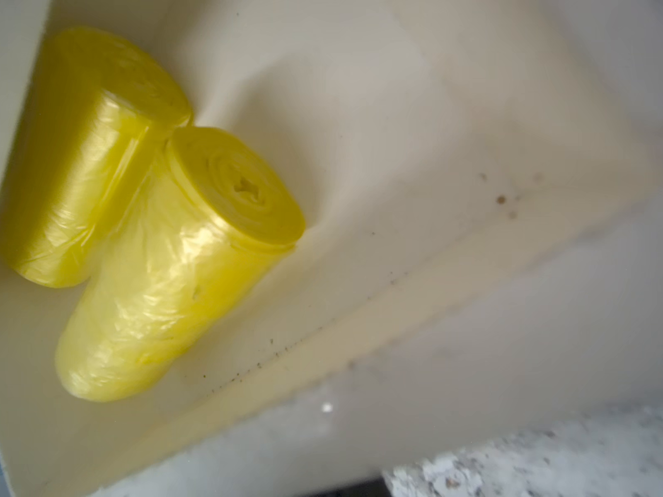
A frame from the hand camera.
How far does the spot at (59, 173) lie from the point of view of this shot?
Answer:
115 mm from the camera.
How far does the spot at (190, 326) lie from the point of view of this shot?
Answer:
112 mm from the camera.
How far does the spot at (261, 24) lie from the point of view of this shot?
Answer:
109 mm from the camera.
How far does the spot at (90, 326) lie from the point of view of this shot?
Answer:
120 mm from the camera.
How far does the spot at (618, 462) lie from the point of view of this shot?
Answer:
89 mm from the camera.
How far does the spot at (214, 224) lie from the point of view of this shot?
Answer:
85 mm from the camera.
